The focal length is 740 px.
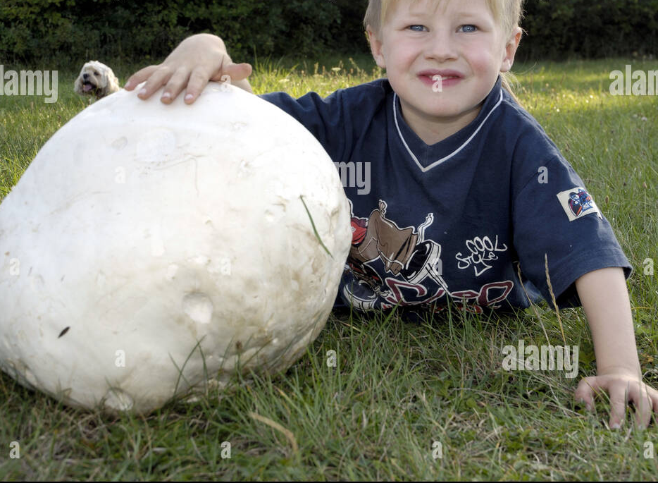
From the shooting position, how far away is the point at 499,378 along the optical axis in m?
2.09

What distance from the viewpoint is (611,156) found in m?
4.15

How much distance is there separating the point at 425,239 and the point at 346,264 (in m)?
0.36

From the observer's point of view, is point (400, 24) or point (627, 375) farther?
point (400, 24)

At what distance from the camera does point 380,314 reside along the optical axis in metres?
2.52

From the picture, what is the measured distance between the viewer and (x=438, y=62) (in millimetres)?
2292

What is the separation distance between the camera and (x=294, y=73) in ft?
25.1

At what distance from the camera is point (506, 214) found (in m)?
2.40

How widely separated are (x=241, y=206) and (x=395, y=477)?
0.69m

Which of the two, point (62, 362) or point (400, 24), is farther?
point (400, 24)

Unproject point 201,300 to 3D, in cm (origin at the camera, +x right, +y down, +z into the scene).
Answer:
(-29, 13, 168)

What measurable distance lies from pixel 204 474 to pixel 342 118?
1.41 metres

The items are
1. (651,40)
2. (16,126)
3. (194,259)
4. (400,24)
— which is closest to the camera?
(194,259)

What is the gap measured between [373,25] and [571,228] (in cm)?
100

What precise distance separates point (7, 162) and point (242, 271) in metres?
2.27

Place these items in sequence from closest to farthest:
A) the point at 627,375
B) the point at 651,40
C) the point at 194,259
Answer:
the point at 194,259
the point at 627,375
the point at 651,40

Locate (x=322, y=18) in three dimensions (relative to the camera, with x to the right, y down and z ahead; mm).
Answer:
(-140, -4684, 15340)

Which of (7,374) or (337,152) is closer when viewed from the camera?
(7,374)

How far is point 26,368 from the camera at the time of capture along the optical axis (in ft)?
5.64

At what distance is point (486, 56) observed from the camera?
2.28 meters

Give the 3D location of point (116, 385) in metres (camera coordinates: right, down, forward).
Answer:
(-0.48, 0.32, 1.67)

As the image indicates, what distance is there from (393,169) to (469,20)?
0.56 meters

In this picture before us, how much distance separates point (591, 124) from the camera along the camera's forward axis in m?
5.55
